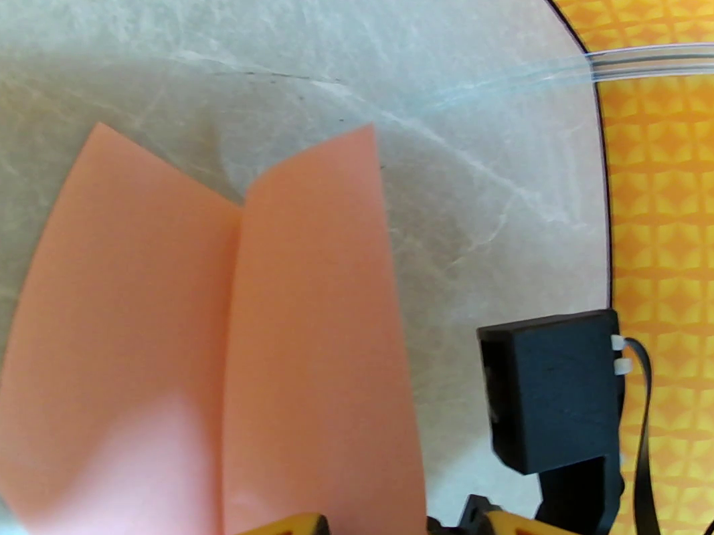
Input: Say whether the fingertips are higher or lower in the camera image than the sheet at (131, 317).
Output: lower
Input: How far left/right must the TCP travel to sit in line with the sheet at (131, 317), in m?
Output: left 0.062m
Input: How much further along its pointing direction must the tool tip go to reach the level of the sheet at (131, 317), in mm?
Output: 33mm
